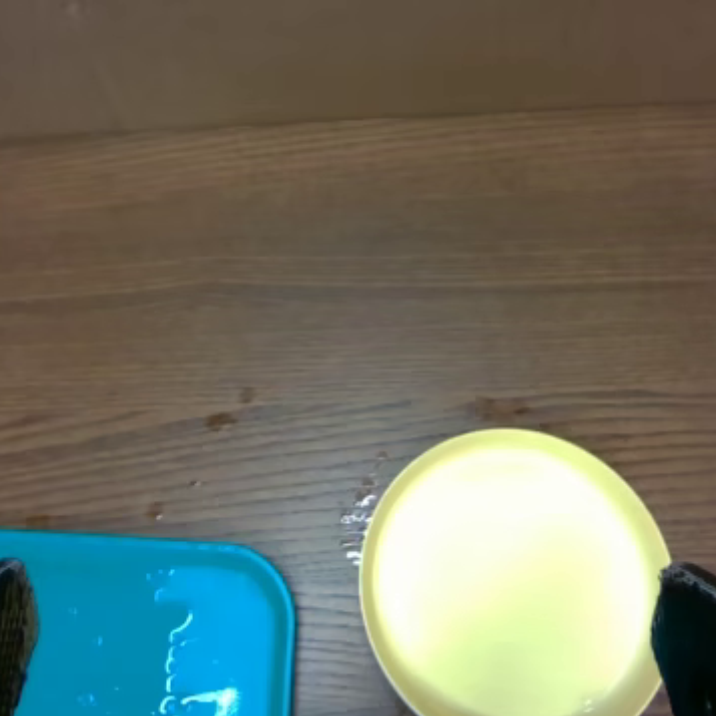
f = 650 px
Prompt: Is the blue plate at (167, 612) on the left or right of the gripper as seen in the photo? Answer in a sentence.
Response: Compared with the jaws, the blue plate at (167, 612) is off to the left.

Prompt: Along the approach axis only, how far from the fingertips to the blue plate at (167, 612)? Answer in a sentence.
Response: The forward distance from the fingertips along the gripper's pointing direction to the blue plate at (167, 612) is 23.5 cm.

